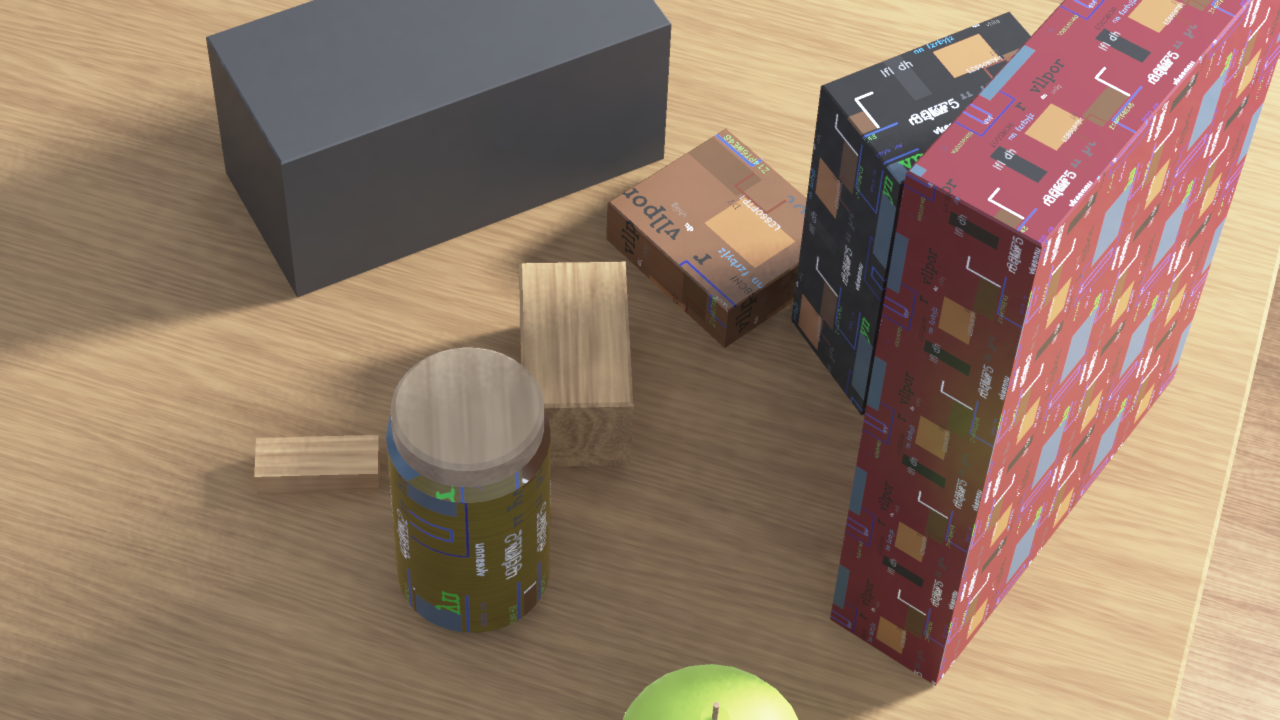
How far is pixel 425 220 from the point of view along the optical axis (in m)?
1.196

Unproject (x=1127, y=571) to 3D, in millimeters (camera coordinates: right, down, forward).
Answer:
(212, 92, 1115)

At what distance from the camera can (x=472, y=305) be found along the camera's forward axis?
119.4 centimetres

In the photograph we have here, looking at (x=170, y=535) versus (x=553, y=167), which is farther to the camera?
(x=553, y=167)

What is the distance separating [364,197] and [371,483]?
0.134 m

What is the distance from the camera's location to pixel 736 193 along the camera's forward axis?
120.3 cm

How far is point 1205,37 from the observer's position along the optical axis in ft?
2.980

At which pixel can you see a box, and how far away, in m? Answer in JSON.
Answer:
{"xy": [715, 235], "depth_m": 1.187}

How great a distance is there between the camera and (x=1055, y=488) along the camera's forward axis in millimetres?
1077

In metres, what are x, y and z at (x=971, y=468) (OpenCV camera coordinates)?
(0.124, 0.041, 0.956)

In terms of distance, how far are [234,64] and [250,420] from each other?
6.31 inches

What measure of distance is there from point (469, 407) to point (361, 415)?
0.160 metres

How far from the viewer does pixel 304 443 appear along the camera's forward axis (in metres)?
1.126

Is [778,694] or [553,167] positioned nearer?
[778,694]

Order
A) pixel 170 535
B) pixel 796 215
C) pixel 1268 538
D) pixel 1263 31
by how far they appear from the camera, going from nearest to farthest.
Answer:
pixel 1263 31 < pixel 170 535 < pixel 796 215 < pixel 1268 538

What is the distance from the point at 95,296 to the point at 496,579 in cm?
26.8

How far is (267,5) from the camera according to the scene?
4.291ft

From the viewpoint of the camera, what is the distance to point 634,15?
1179 millimetres
